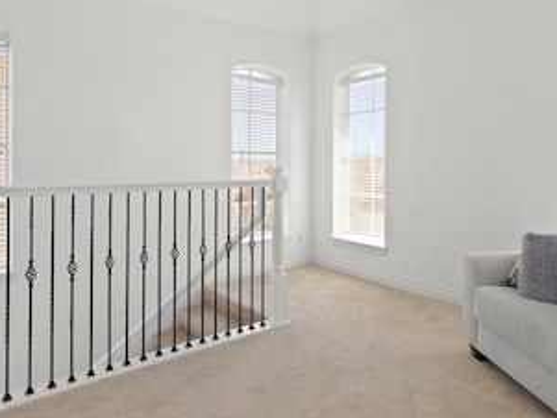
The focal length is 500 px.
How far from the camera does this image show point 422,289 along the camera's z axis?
4863 millimetres

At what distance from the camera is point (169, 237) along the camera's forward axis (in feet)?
16.6

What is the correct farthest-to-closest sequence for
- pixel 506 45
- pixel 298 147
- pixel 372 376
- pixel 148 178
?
1. pixel 298 147
2. pixel 148 178
3. pixel 506 45
4. pixel 372 376

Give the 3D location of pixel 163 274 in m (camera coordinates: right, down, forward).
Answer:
(-1.10, 0.62, 5.04)

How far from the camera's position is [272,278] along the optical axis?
3.88 metres

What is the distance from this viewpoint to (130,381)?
2.90 m

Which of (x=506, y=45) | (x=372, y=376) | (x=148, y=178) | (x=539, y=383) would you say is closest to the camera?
(x=539, y=383)

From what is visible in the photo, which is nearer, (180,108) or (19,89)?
(19,89)

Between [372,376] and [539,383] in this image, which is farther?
[372,376]

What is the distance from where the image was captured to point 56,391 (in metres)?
2.74

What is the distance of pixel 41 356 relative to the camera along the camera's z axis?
4433mm

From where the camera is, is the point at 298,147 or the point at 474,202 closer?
the point at 474,202

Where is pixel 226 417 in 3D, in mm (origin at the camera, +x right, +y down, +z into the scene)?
(-240, 996, 2551)

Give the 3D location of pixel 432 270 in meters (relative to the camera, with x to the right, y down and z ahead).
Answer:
(1.48, 0.57, 4.78)

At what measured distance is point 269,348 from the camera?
3419 mm

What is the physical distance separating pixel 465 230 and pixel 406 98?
1436 millimetres

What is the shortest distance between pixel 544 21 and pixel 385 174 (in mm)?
2099

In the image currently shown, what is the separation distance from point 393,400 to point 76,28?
3.90m

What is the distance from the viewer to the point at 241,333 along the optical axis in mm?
3663

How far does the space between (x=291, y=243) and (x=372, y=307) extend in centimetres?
186

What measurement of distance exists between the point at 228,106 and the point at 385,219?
2.07m

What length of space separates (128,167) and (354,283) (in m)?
2.55

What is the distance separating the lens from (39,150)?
169 inches
